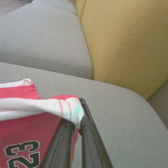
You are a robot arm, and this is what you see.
- line length the surface at (x=13, y=36) to the surface at (x=133, y=77): 0.545m
- line length the surface at (x=164, y=100) to the surface at (x=119, y=25): 0.393m
- line length the surface at (x=157, y=13) to the surface at (x=41, y=25): 0.574m
- the surface at (x=164, y=100) distance from viewpoint: 0.551m
- camera range to the surface at (x=133, y=77): 0.506m
- closer one (the surface at (x=157, y=13), the surface at (x=41, y=25)): the surface at (x=157, y=13)
- farther of the surface at (x=119, y=25) and the surface at (x=148, y=151): the surface at (x=119, y=25)
- measured depth of the surface at (x=13, y=36): 0.485m
